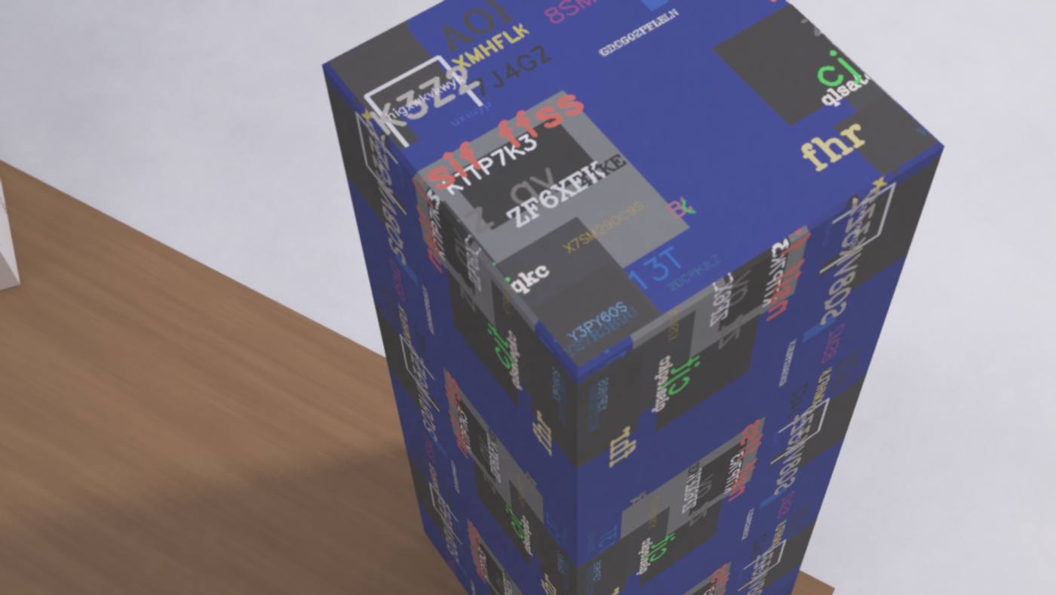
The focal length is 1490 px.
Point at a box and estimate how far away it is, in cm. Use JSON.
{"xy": [625, 279], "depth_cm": 21.9}
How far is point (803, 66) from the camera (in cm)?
23.9
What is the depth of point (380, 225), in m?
0.266
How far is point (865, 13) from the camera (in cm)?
50.6
